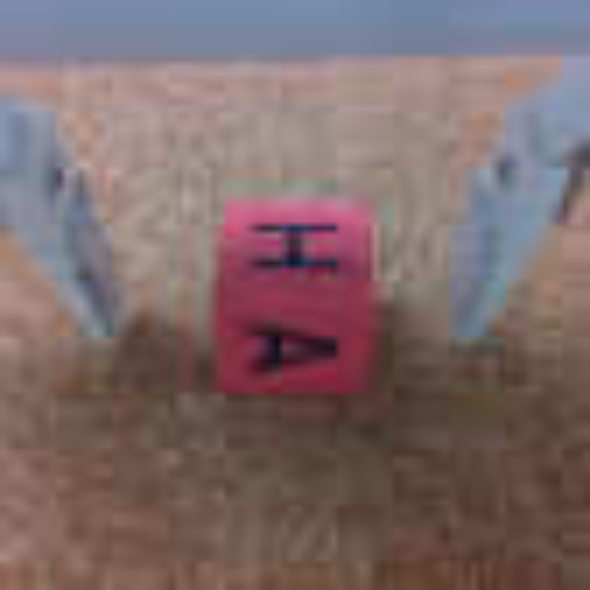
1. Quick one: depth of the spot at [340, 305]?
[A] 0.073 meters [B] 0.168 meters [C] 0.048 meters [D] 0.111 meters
B
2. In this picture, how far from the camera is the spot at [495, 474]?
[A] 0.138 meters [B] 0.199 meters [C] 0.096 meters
B
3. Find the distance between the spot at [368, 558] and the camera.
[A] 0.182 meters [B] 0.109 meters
A
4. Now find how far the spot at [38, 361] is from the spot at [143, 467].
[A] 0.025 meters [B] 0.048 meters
B
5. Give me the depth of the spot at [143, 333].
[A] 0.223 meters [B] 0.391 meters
A
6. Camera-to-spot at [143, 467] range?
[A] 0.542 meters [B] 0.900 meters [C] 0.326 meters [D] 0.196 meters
D
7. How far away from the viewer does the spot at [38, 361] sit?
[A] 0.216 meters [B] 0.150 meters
A
